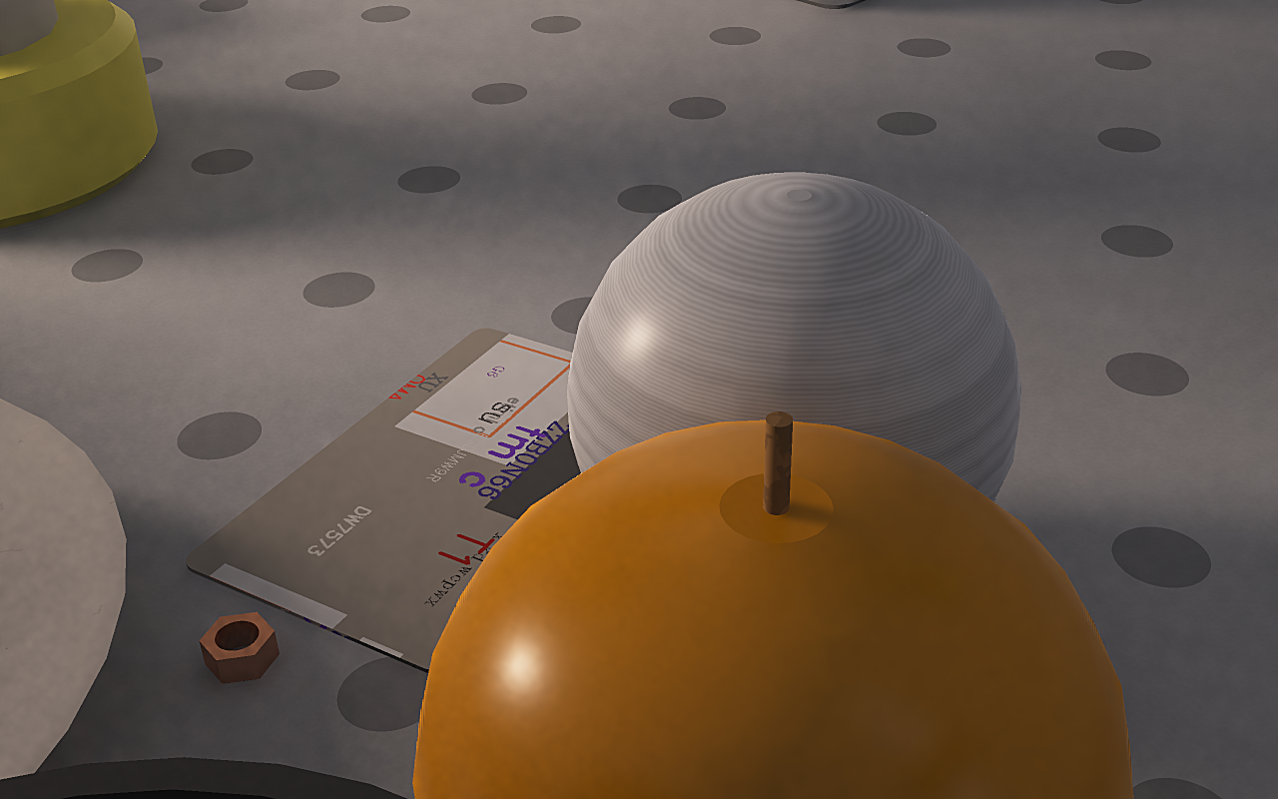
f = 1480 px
Q1. Estimate the real-world distance between the nut located at x=235, y=637 and the card located at x=407, y=498. Reply in plain English.
A1. The nut located at x=235, y=637 and the card located at x=407, y=498 sit about 4.2 cm from each other.

Q2. Check the photo: how much farther is the point at x=101, y=180 than the point at x=36, y=661? Reply in plain English.
A2. Taking the point at x=36, y=661 as the reference, the point at x=101, y=180 is farther away by 15.1 cm.

Q3. The point at x=670, y=274 and the card located at x=407, y=498: which is further from the camera? Reply in plain English.
A3. Comparing the card located at x=407, y=498 and the point at x=670, y=274, the more distant object is the card located at x=407, y=498.

Q4. In this image, which is closer: the point at x=549, y=634 or the nut located at x=235, y=637? Reply in plain English.
A4. Of the two, the point at x=549, y=634 and the nut located at x=235, y=637, the one nearest the camera is the point at x=549, y=634.

Q5. Give the depth of the point at x=642, y=769 relative to the camera. Reply in plain English.
A5. Measured from the camera, the point at x=642, y=769 is 12.7 cm away.

Q6. Which is nearer to us in this shot, the point at x=970, y=303 or the point at x=592, y=584? Reply in plain English.
A6. Comparing the point at x=970, y=303 with the point at x=592, y=584, the nearer to the camera is the point at x=592, y=584.

